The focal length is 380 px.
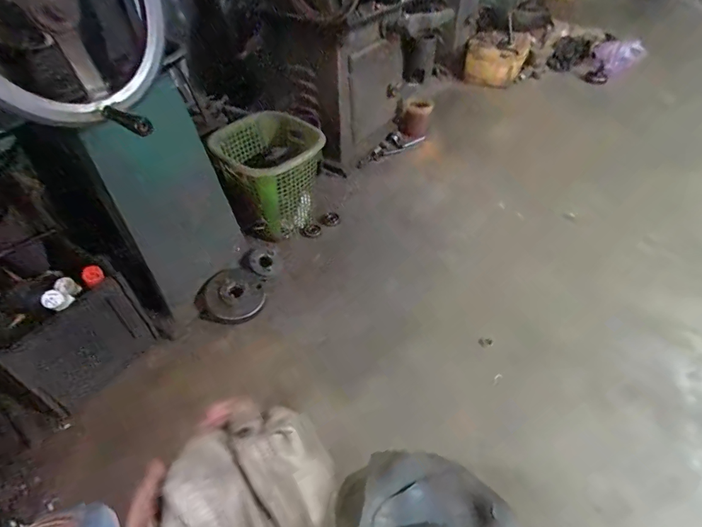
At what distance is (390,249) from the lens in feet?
3.75

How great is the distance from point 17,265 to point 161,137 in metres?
0.43

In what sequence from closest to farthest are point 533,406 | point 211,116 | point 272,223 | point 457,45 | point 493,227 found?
1. point 533,406
2. point 272,223
3. point 493,227
4. point 211,116
5. point 457,45

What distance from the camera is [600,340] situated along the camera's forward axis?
92.7cm

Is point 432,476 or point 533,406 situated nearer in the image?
point 432,476

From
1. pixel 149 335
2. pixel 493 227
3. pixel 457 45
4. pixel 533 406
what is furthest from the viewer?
pixel 457 45

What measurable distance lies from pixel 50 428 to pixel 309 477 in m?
0.77

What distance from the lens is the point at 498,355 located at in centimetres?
86.7

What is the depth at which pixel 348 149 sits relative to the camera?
4.676ft

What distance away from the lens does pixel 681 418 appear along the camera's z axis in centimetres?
75.3

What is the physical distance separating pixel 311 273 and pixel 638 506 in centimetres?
79.5

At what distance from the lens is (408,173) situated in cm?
114.2

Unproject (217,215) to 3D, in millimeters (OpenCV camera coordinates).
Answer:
(-327, -118, 920)

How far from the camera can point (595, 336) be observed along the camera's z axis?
941 millimetres

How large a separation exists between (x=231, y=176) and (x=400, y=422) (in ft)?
2.41

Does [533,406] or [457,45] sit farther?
[457,45]

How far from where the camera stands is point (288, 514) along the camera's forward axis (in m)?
0.29

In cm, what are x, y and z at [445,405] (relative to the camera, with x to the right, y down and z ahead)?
(19.6, 29.2, 78.0)

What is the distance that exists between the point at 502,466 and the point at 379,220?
2.304 ft

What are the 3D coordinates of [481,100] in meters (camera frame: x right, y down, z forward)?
(0.585, -0.732, 1.697)

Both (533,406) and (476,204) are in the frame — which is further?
(476,204)

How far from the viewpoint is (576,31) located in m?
2.21

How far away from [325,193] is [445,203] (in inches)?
14.82
